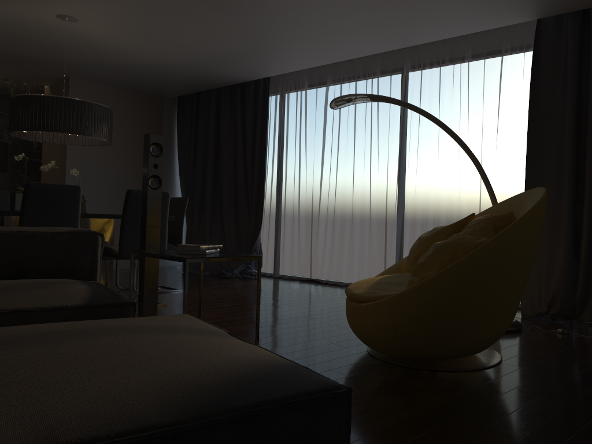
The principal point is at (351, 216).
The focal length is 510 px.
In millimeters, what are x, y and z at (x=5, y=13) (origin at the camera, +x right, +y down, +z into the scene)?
(-3060, -1797, 4495)

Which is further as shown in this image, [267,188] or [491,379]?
[267,188]

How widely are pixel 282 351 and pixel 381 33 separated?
3.08 metres

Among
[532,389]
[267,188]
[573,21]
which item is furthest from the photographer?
[267,188]

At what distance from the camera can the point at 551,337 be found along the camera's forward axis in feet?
11.7

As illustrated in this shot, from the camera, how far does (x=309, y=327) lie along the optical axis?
3626 millimetres

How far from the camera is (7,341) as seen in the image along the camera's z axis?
122cm

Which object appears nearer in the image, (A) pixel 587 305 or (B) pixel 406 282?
(B) pixel 406 282

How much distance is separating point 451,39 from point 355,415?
4259 millimetres

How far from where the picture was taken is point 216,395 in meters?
1.04

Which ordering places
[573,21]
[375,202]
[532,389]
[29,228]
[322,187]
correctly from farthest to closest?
[322,187] → [375,202] → [573,21] → [29,228] → [532,389]

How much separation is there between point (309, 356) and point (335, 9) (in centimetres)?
282

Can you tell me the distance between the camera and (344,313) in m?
4.22

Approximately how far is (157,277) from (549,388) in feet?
7.68

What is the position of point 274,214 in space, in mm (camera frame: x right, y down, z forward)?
(-1019, -36, 6728)

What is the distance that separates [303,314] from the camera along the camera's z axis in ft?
13.6

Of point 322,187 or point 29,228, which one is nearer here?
point 29,228

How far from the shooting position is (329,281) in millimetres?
6097

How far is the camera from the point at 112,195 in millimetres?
6988

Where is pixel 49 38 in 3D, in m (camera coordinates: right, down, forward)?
(-3.03, -1.79, 5.10)

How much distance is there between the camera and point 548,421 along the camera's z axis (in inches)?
79.1

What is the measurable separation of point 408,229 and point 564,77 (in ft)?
7.09

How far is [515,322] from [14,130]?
4298 mm
